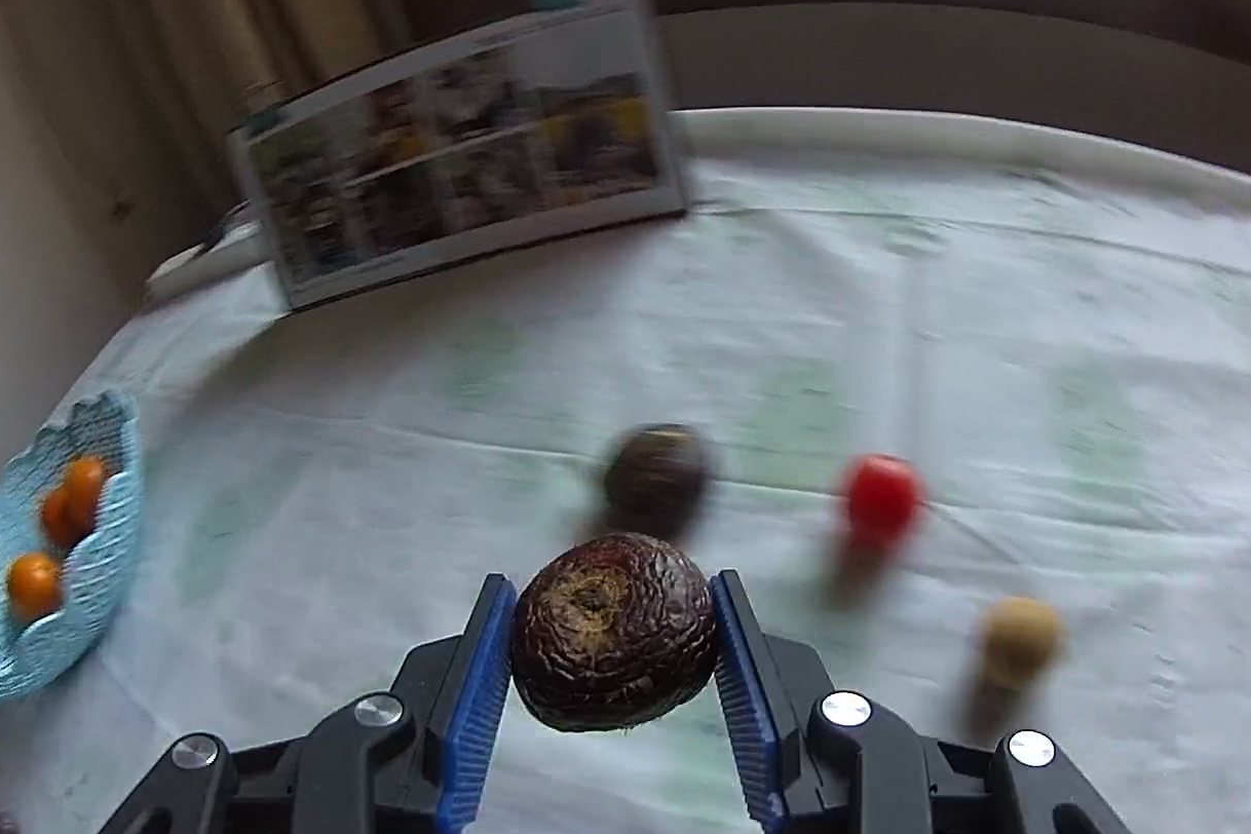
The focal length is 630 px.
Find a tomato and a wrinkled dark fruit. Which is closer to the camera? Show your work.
Tomato: at (882, 486), depth: about 17.7 cm
Wrinkled dark fruit: at (614, 643), depth: about 9.7 cm
Depths: 9.7 < 17.7
Closer to the camera: wrinkled dark fruit
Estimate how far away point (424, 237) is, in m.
0.377
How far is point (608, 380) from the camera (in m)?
0.271
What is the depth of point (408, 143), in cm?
34.8
